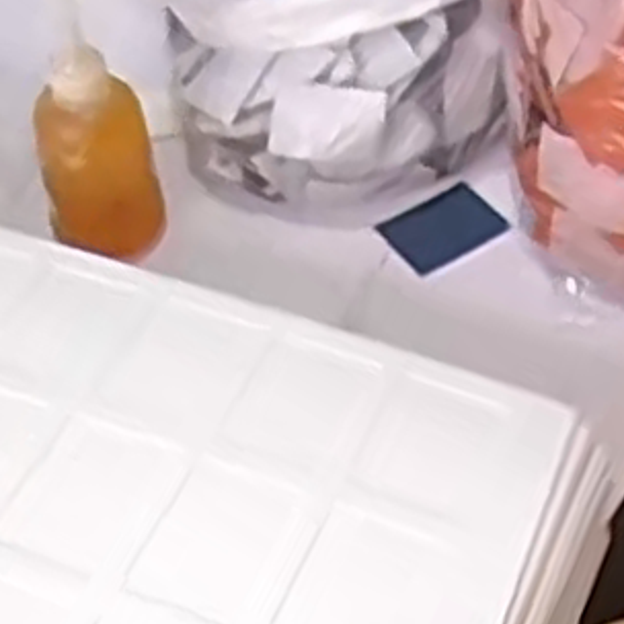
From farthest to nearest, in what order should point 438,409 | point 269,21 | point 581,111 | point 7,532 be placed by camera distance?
point 269,21 > point 581,111 > point 438,409 > point 7,532

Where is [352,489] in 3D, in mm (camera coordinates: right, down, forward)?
(16, 73, 543)

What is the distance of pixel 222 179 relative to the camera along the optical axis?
31.11 inches

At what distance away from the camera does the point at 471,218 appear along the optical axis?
30.59 inches

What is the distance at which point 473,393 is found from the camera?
1.940 ft

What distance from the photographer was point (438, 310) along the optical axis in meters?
0.738

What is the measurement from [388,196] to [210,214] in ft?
0.356

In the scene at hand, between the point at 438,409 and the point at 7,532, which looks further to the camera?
the point at 438,409

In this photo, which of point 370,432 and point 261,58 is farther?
point 261,58

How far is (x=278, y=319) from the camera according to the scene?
0.612 m

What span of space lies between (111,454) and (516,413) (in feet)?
0.583

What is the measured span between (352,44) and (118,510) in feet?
1.066

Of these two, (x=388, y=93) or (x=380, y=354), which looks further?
(x=388, y=93)

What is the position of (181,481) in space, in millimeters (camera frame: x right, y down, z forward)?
(-53, 69, 545)

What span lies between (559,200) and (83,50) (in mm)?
266

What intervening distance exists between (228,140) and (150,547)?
31.3cm

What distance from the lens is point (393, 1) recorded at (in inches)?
28.64

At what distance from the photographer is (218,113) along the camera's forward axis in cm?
77.3

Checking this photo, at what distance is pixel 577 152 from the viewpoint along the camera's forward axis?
69.0 centimetres

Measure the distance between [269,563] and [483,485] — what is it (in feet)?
0.325

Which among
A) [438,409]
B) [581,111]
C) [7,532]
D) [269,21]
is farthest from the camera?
[269,21]

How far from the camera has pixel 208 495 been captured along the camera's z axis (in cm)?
53.9

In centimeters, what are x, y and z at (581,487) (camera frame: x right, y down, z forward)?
(11.7, 7.6, 57.0)
